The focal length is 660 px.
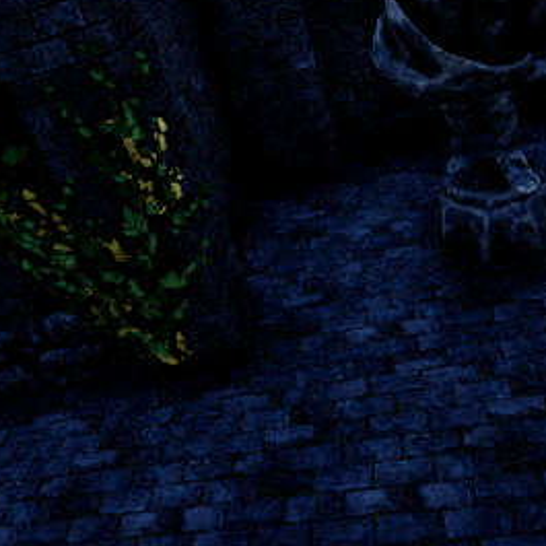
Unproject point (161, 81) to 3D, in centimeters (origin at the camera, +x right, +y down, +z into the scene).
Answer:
(-79, -138, 458)

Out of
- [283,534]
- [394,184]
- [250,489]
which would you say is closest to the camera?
[283,534]

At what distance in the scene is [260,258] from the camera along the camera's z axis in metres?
6.65

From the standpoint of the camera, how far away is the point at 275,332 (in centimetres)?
561

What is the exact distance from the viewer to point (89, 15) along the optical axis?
12.5 feet

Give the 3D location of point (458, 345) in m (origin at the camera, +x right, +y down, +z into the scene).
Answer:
(1.34, 0.50, 4.88)

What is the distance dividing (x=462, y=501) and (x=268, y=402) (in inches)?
62.4

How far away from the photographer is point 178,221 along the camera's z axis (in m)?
4.54

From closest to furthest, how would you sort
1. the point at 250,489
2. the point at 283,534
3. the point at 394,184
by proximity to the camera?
1. the point at 283,534
2. the point at 250,489
3. the point at 394,184

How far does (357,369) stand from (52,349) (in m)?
2.59

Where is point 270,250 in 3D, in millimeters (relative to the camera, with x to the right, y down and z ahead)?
(-26, -258, 6719)

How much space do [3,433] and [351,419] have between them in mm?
2950

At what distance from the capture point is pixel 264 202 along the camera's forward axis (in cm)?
763

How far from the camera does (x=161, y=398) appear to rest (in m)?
5.35

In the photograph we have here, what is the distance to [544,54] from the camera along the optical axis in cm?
683

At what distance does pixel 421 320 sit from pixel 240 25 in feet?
11.8

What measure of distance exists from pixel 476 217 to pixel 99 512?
354 cm

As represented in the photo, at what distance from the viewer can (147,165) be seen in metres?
4.32

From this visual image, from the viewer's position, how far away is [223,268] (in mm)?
5194

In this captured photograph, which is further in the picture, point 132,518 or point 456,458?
point 132,518

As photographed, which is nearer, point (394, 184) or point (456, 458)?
point (456, 458)

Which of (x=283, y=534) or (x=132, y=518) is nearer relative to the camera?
(x=283, y=534)

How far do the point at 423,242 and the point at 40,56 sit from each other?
3662mm
